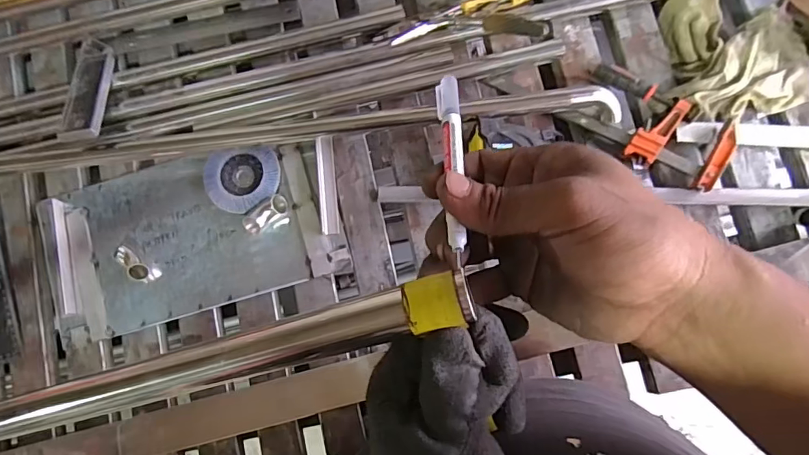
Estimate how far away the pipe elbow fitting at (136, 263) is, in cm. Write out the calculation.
Endpoints: (116, 249), (159, 278)
Real span ≈ 6.5 cm
Span in pixels = √((159 − 116)² + (278 − 249)²) = 52 px
Focal length ≈ 480 px
Depth = focal length × real span / span in pixels = 480 × 6.5 / 52 = 60.0 cm
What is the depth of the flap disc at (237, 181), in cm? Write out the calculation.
Endpoints: (202, 180), (280, 180)
Real span ≈ 9.9 cm
Span in pixels = 280 − 202 = 78 px
Depth = focal length × real span / span in pixels = 480 × 9.9 / 78 = 60.9 cm
